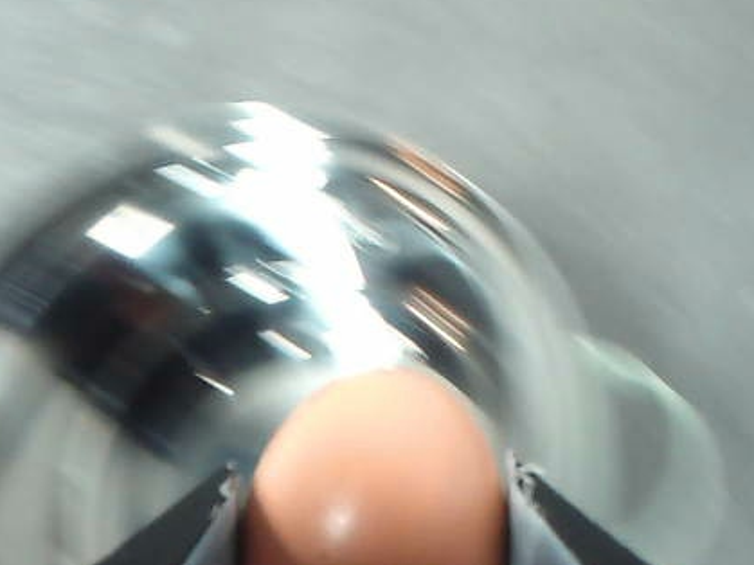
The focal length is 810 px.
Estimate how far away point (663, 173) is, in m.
0.442
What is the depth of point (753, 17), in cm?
48.1
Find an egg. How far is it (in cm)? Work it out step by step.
Location: (375, 522)
Edge pixels: (242, 549), (506, 549)
Span in pixels = 506 - 242 = 264 px
Real span ≈ 3.9 cm
Distance = focal length × real span / span in pixels = 810 × 3.9 / 264 = 12.0 cm
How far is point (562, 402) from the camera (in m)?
0.252
